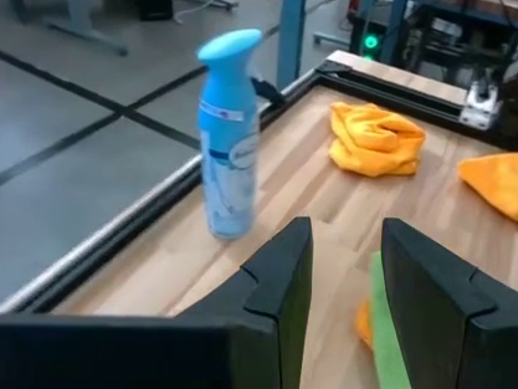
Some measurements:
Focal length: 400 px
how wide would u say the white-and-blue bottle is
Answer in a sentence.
The white-and-blue bottle has a width of 5.6 cm.
